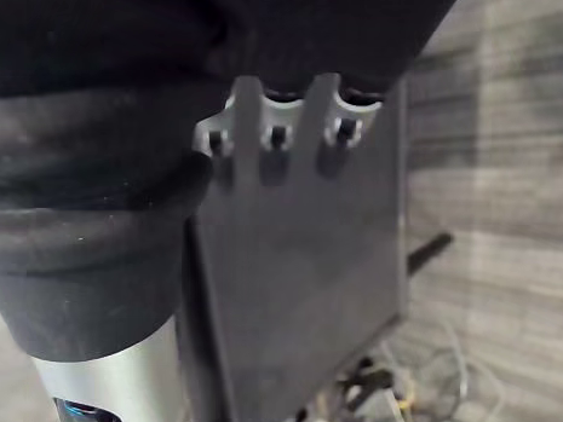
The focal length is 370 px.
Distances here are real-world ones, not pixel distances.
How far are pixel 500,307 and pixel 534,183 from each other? approximately 25 cm
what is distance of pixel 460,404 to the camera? approximately 86 cm
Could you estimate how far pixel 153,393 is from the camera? approximately 7 cm
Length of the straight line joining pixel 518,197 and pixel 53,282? approximately 74 cm
